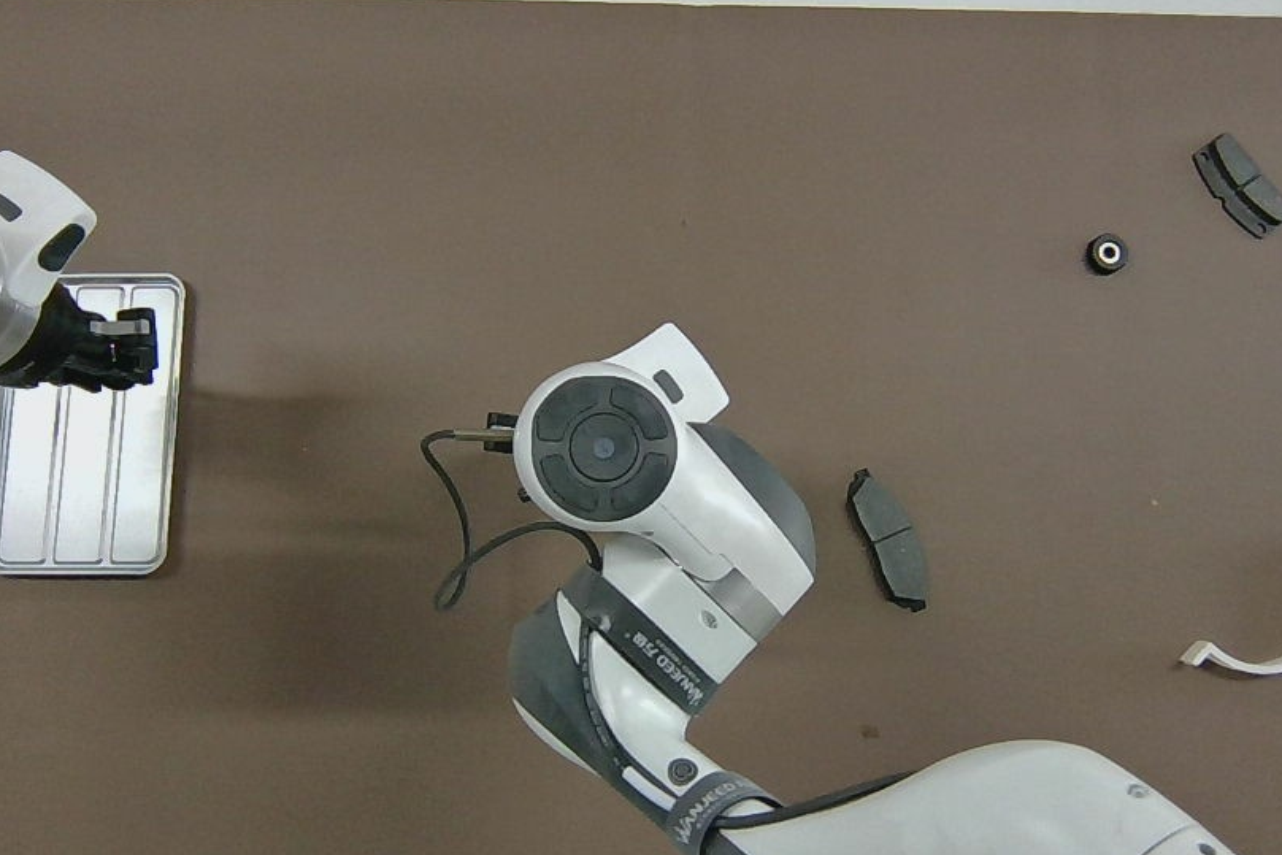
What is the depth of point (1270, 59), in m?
0.929
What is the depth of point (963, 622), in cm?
85.9
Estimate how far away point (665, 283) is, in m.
0.893
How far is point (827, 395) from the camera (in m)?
0.884
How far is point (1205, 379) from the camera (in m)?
0.888
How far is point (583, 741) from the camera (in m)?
0.537
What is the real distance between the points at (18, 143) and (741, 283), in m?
0.617
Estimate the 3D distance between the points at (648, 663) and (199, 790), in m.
0.475
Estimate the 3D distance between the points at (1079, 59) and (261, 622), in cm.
82.0
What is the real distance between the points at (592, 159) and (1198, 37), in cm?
52.8
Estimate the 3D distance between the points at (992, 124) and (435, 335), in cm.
50.0
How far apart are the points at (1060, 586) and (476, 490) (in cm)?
47.3
